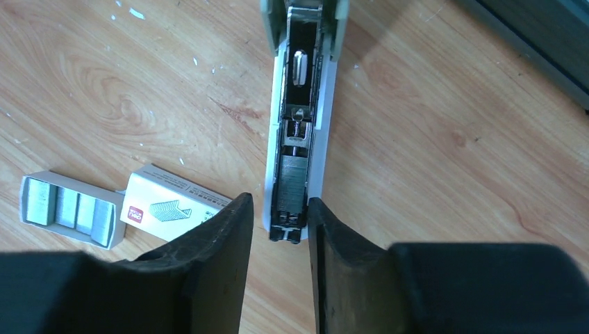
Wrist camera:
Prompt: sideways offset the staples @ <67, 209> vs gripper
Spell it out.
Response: Left by thirteen centimetres.

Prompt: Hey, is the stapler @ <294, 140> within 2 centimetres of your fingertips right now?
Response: No.

